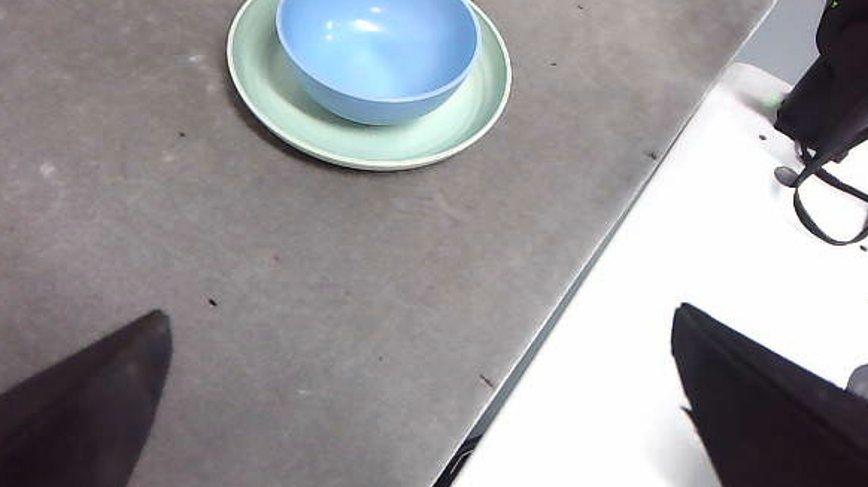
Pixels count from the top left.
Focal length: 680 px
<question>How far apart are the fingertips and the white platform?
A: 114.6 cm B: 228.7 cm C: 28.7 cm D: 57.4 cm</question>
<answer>C</answer>
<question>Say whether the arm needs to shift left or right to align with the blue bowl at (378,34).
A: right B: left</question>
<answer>B</answer>
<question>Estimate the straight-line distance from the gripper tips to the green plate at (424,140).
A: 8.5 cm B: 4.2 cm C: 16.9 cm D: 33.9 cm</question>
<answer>D</answer>
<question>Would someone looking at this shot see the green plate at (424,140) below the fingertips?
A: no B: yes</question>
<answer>A</answer>
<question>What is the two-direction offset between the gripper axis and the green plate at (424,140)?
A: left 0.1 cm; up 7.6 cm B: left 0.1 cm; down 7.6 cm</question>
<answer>B</answer>
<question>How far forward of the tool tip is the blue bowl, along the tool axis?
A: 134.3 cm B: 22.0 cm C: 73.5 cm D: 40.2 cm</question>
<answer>D</answer>
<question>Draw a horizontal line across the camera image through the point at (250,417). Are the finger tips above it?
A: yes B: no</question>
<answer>A</answer>
